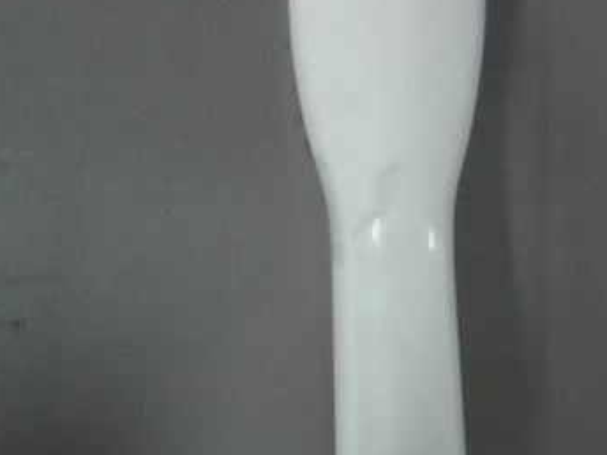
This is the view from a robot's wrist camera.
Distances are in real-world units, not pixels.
[request] Tell me how far it is between point x=533, y=69 and point x=348, y=332. No need to be exact. Write numbers in words.
[reply] twelve centimetres
[request] How far away does point x=216, y=450 sit from the point where this was shot? No need to be exact. Write numbers in words.
[reply] twenty-four centimetres
[request] Depth estimate for point x=436, y=415, please. No need to be exact. Write numbers in words.
[reply] fifteen centimetres
[request] Measure the straight-line distance from point x=579, y=205 to point x=216, y=450. No need to be exact. Write numbers in words.
[reply] thirteen centimetres
[request] Depth check: which is nearer the camera, point x=533, y=69 or point x=348, y=332?
[reply] point x=348, y=332
